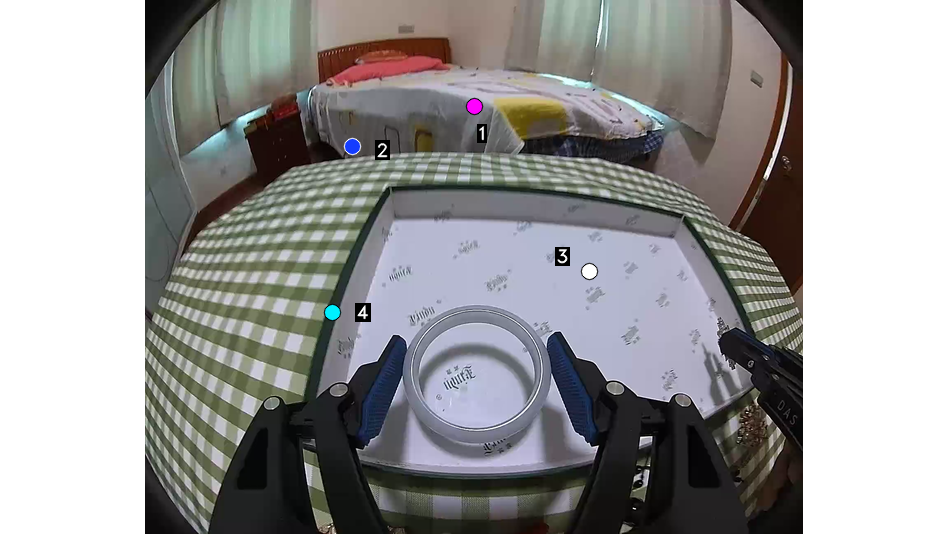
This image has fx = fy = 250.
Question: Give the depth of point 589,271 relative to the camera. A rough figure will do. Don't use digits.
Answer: Eight inches.

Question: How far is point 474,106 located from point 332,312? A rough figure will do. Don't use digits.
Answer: Eighteen inches.

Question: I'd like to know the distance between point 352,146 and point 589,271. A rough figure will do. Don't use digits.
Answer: Forty-five inches.

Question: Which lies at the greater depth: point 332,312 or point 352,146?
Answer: Point 352,146.

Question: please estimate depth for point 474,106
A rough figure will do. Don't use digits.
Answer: Sixteen inches.

